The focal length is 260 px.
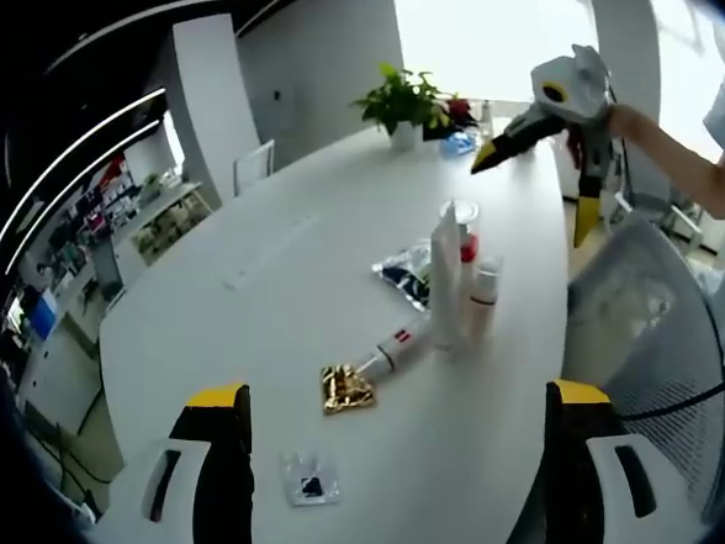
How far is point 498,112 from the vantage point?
1650 mm

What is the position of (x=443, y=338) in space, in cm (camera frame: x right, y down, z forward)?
(8.2, 6.8, 25.3)

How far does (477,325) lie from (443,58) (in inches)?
92.89

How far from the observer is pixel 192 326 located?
44.2 cm

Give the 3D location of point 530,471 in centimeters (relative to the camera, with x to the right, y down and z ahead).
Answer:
(16.0, 20.0, 16.0)

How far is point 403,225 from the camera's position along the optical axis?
1.755ft

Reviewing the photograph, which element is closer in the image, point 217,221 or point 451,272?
point 451,272

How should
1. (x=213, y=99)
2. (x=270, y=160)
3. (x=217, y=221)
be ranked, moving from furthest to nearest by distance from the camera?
(x=213, y=99)
(x=270, y=160)
(x=217, y=221)

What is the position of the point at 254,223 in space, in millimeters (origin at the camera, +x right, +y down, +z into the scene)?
(-325, -143, 728)

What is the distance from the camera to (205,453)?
24.1cm

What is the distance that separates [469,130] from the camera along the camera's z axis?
3.707 feet

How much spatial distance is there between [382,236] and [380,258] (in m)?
0.073

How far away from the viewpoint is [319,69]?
6.740 ft

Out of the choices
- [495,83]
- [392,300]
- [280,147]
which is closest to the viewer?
[392,300]

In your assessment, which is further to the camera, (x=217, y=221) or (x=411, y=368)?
(x=217, y=221)

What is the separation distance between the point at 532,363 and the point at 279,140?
3305 mm

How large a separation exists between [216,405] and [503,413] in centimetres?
26.8

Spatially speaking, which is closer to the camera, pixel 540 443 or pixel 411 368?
pixel 540 443

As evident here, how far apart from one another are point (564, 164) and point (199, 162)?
3322 millimetres

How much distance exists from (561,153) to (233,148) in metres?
3.021

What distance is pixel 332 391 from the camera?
0.953 ft

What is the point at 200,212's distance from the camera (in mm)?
3005

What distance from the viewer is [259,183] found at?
1.084 m
